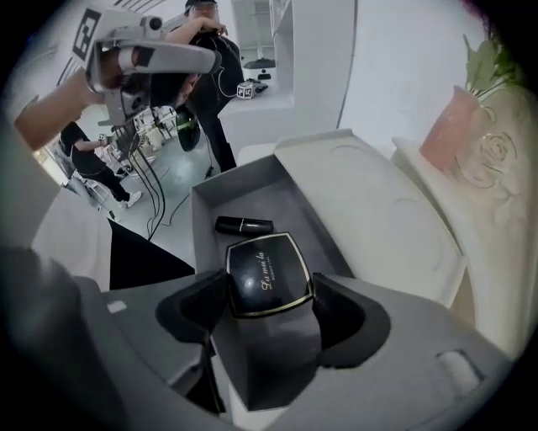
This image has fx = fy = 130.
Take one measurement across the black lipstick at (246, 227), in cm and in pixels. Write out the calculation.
Actual size ≈ 7.5 cm
Endpoints: (215, 224), (273, 230)
Size in the image = √((273 - 215)² + (230 - 224)²) = 58 px
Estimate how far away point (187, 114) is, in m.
0.78
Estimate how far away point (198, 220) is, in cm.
13.8
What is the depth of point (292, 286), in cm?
8.9
